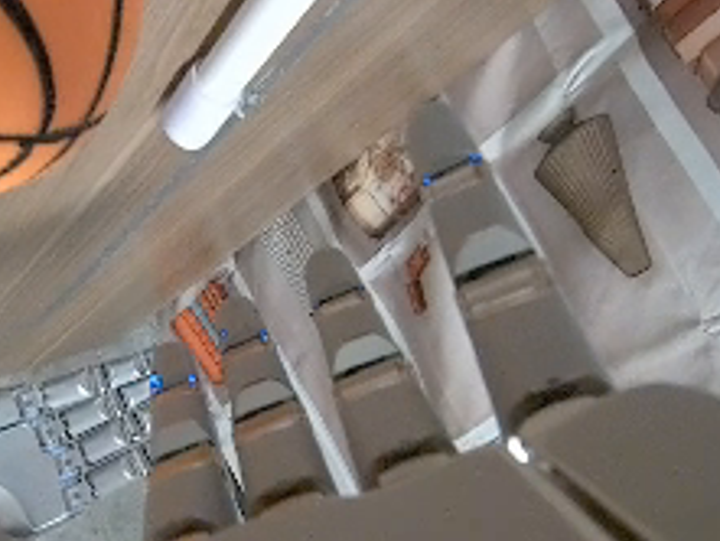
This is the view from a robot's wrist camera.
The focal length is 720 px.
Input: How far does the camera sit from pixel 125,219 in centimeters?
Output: 59.4
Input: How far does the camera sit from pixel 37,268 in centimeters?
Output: 59.4
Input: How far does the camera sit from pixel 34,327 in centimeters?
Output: 75.8
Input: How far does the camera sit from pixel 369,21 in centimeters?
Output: 49.1
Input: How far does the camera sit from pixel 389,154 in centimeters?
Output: 76.5
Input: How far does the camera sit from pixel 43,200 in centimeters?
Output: 47.7
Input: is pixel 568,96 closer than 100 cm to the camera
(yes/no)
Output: yes
